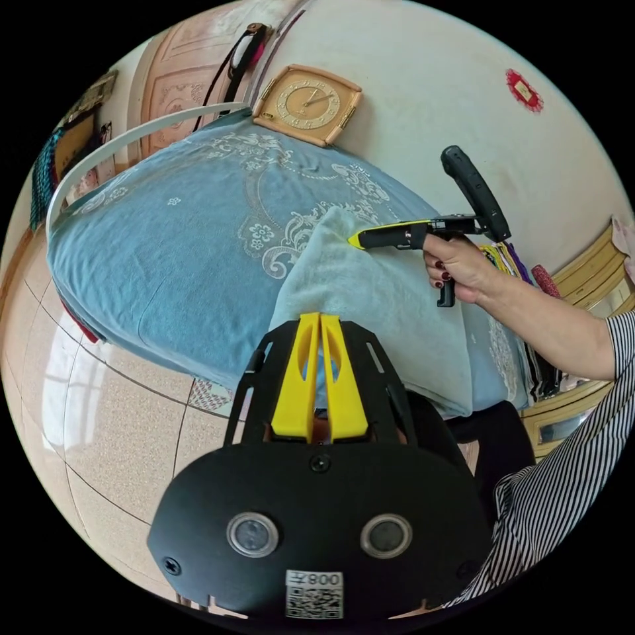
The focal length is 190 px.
Of the two, the point at (413,299) and the point at (335,413), the one nearest the camera is the point at (335,413).
The point at (469,311) appears at a camera distance of 54 centimetres.
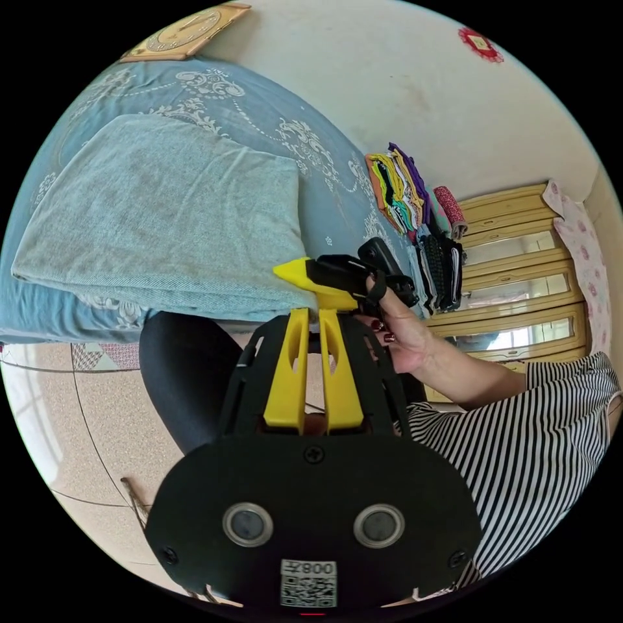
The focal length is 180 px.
Of the two, the point at (165,357) and the point at (202,324), the one nearest the camera is the point at (165,357).
The point at (195,214) appears at a camera distance of 19 centimetres.
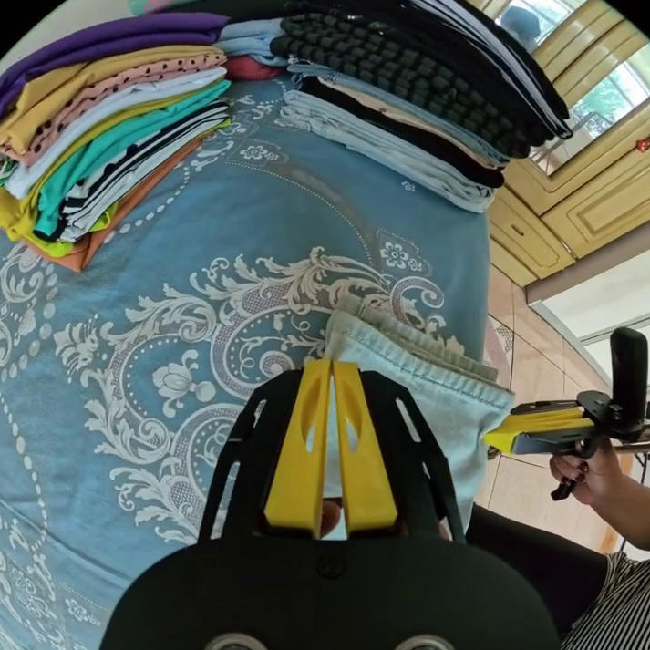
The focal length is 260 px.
Of the two, the point at (288,215) and the point at (238,391), the one nearest the camera is the point at (238,391).
The point at (134,401) appears at a camera distance of 22 centimetres.
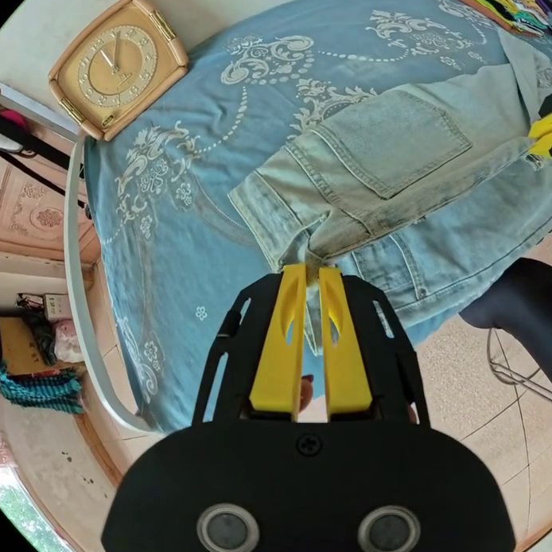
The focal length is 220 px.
Of the two, the point at (221,262) and the point at (400,448), the one nearest the camera is the point at (400,448).
The point at (154,247) appears at a camera distance of 48 centimetres.
